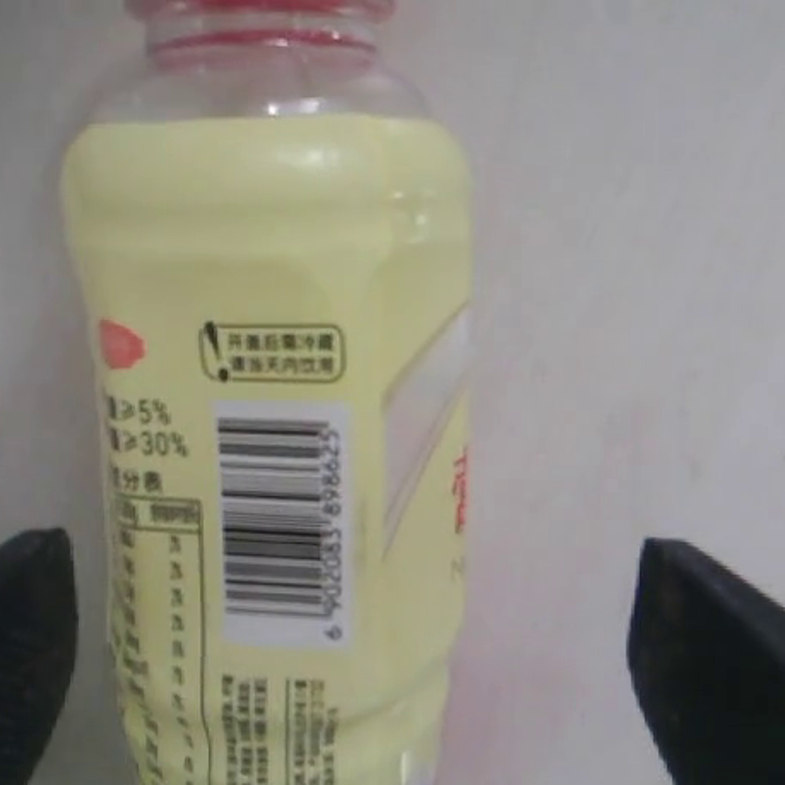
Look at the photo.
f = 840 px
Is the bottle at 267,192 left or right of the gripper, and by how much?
1.2cm left
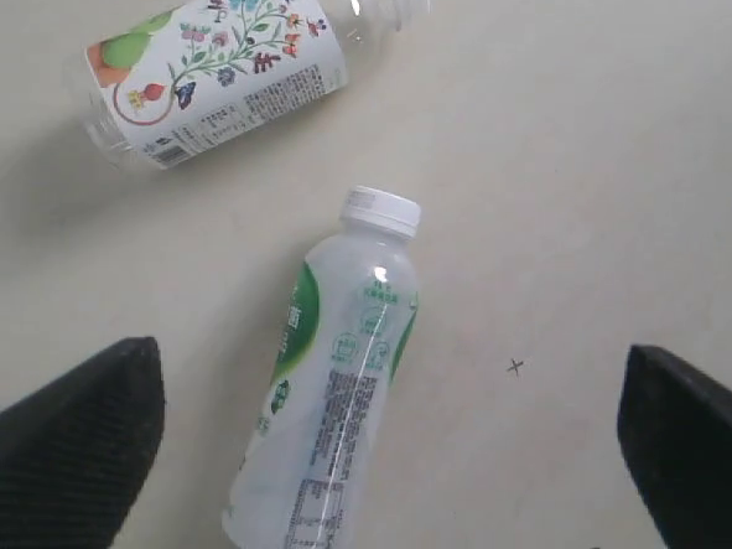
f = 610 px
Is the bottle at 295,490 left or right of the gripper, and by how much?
4.5cm left
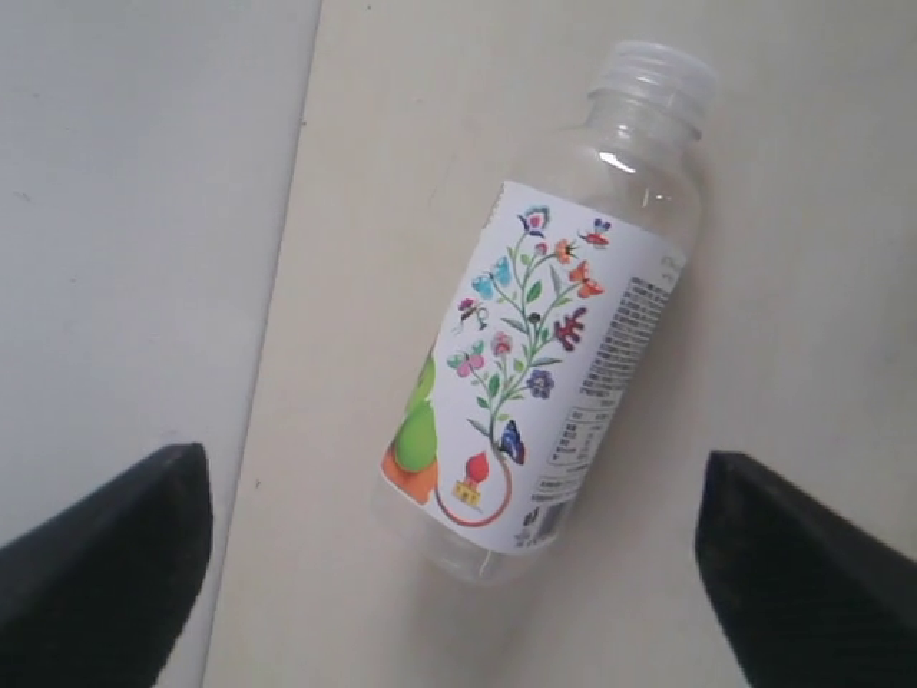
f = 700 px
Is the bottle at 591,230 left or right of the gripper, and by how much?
3.9cm right
